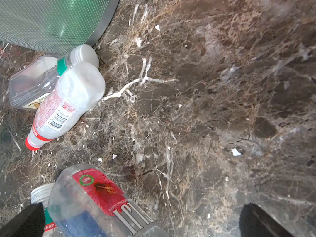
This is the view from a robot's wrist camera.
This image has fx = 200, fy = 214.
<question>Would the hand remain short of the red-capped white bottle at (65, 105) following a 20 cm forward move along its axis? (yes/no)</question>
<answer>No.</answer>
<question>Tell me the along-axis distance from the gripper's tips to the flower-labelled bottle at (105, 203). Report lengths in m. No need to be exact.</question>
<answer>About 0.07 m.</answer>
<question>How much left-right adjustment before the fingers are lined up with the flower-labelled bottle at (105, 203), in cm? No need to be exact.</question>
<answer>Approximately 3 cm left.</answer>
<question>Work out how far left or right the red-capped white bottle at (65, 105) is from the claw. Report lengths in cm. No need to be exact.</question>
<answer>Best guess: 9 cm left.</answer>
